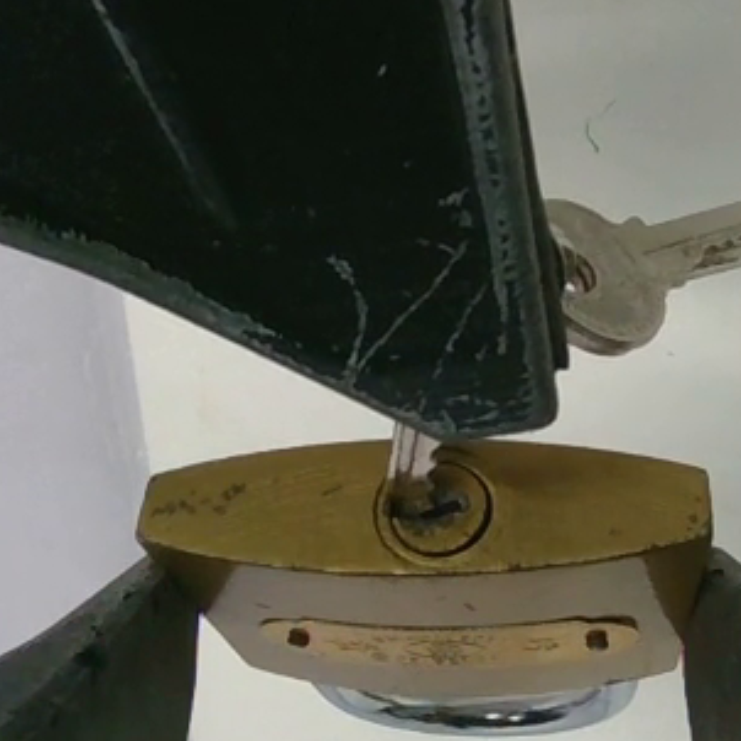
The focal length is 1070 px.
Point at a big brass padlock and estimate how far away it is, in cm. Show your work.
Position in the image: (521, 599)
Endpoints: (168, 570), (702, 570)
Apparent size = 702 - 168 = 534 px
Real size ≈ 6.4 cm
Distance = focal length × real size / apparent size = 1070 × 6.4 / 534 = 12.8 cm
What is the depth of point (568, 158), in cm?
35.9
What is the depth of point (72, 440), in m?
0.694
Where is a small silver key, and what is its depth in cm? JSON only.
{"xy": [636, 261], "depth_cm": 12.1}
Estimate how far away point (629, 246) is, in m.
0.121
